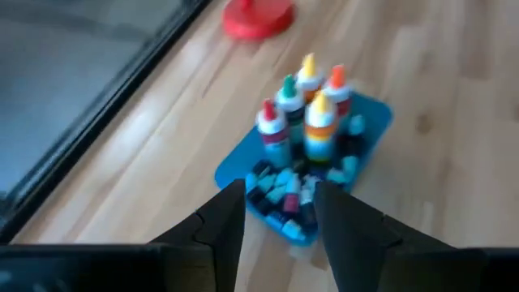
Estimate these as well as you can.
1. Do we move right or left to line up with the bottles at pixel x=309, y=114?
right
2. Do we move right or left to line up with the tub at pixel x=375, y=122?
right
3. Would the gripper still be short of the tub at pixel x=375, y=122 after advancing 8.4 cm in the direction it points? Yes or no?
yes
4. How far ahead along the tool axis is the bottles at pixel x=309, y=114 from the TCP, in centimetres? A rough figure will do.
18 cm
